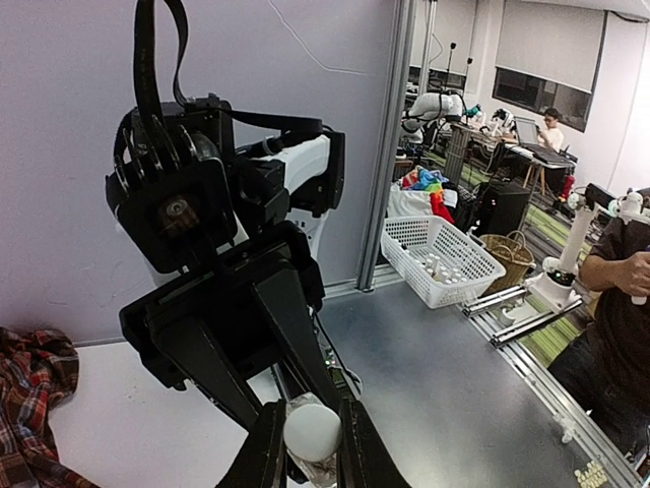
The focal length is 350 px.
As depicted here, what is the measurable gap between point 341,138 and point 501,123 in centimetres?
246.1

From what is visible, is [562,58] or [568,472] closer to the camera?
[568,472]

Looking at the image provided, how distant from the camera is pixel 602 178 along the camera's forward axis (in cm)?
332.9

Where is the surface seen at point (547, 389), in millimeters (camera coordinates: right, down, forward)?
(533, 349, 621)

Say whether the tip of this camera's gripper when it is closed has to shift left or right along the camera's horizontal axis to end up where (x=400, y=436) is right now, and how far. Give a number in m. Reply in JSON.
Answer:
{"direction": "right", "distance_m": 0.153}

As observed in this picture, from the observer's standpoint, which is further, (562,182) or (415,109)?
(562,182)

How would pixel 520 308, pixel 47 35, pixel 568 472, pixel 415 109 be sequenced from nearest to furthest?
pixel 47 35 < pixel 568 472 < pixel 520 308 < pixel 415 109

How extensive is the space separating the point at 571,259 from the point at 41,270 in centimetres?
132.2

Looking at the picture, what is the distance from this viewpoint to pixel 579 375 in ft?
2.376

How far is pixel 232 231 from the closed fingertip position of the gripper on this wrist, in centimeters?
7.1

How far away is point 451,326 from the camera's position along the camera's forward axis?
2.622 feet

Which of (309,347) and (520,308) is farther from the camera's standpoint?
(520,308)

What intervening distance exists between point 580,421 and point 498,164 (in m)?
3.253

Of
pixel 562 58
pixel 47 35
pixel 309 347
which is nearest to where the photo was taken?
pixel 309 347

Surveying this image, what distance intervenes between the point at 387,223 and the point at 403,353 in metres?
0.435

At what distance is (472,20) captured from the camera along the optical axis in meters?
4.337

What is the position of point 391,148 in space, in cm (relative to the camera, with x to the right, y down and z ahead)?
(15.9, -18.9, 70.5)

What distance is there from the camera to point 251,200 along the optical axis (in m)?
0.262

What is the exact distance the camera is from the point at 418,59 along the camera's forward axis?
3791 millimetres

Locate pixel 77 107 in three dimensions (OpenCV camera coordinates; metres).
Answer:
(-0.397, -0.218, 0.453)

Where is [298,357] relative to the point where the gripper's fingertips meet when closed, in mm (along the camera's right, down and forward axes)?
(-8, -5, 38)

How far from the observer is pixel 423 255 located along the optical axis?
106.5cm

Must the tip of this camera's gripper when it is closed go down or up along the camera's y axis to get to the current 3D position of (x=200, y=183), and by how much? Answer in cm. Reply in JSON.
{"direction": "up", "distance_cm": 6.8}

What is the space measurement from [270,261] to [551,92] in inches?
213.36

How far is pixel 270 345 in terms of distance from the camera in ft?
0.568

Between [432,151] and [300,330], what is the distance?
370.4 cm

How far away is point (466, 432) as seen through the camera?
549mm
